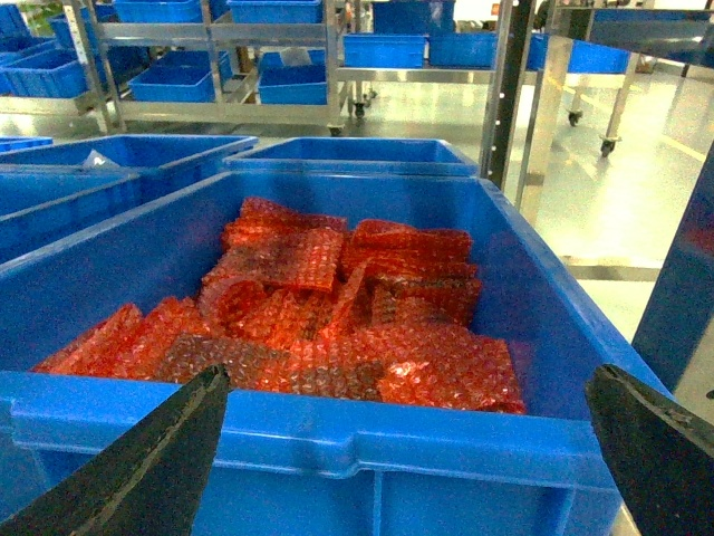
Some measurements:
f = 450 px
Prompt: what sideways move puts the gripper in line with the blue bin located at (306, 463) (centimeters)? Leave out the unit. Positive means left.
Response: 2.8

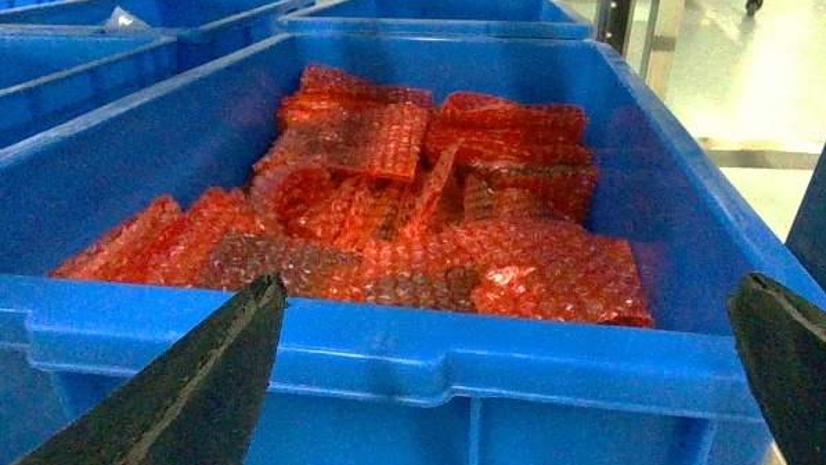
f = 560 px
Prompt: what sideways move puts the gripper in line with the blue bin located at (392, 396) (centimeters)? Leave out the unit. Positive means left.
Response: 2.5

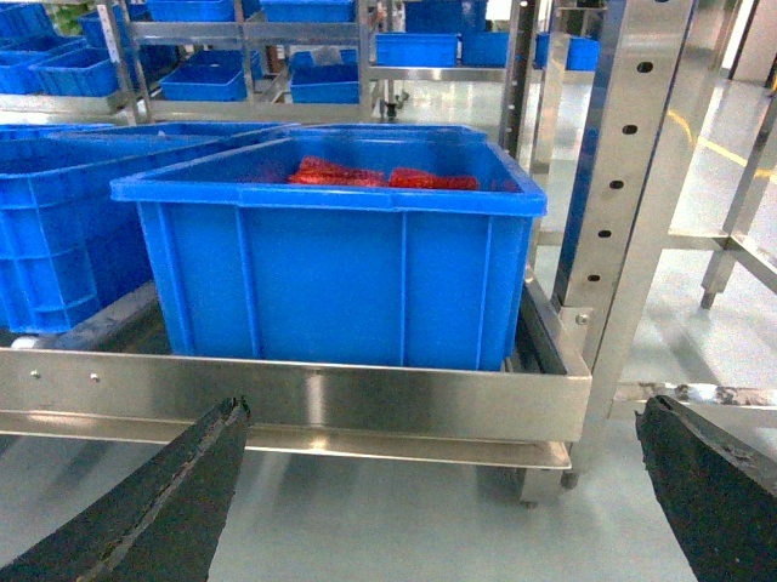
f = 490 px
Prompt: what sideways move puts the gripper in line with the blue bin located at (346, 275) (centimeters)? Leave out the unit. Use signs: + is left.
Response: 5.4

